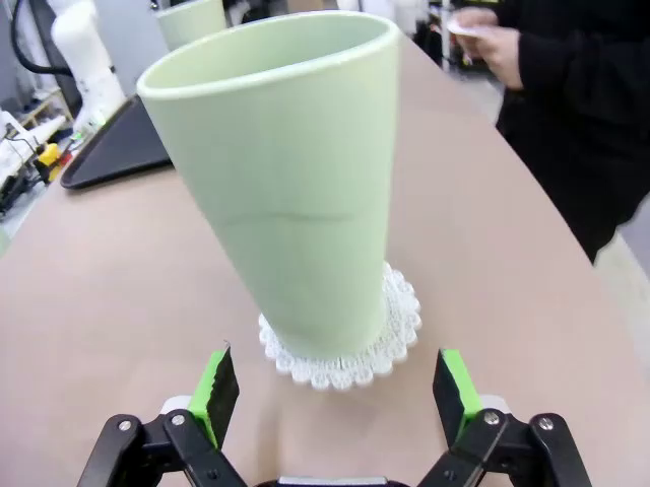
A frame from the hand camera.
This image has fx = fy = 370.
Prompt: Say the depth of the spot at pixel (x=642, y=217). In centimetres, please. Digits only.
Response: 121.7

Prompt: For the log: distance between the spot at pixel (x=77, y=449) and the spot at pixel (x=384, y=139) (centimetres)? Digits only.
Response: 24.5

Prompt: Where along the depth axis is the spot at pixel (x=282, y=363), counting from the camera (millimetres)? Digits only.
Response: 203

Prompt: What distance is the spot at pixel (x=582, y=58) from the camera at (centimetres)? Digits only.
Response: 31.8

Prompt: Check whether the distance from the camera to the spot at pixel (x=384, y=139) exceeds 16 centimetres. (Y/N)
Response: N

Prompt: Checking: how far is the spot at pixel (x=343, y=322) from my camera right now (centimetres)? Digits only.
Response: 16.8

